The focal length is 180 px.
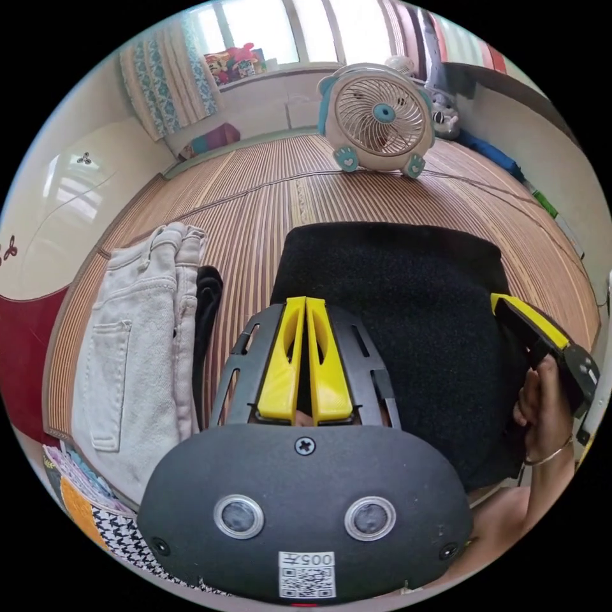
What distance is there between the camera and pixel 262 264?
27.0 centimetres

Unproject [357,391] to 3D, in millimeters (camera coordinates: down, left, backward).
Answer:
(34, -20, -70)

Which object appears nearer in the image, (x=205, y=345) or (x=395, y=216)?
(x=205, y=345)

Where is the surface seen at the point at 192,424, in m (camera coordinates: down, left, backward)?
(0.110, 0.113, -0.133)

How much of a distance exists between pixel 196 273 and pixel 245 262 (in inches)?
4.14

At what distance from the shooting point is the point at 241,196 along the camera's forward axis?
1.357ft

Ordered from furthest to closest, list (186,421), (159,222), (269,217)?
(159,222) > (269,217) > (186,421)

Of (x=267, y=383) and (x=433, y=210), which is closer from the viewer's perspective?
(x=267, y=383)

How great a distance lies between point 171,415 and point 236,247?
0.281 meters

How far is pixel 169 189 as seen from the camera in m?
0.664

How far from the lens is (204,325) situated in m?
0.215

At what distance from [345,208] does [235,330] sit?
0.294 m

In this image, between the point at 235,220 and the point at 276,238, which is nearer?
the point at 276,238

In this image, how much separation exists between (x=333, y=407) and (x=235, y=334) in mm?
189

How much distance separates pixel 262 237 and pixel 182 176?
103.9 centimetres

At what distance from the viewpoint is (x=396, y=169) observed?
0.359 meters

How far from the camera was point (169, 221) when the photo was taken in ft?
1.469

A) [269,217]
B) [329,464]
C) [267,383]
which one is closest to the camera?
[329,464]

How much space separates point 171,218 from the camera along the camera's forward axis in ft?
1.491

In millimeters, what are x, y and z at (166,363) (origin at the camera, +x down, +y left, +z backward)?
(44, 120, -119)

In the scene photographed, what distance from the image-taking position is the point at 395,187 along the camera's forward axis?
343mm

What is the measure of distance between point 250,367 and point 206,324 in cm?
17.9

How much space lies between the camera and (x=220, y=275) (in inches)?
10.77
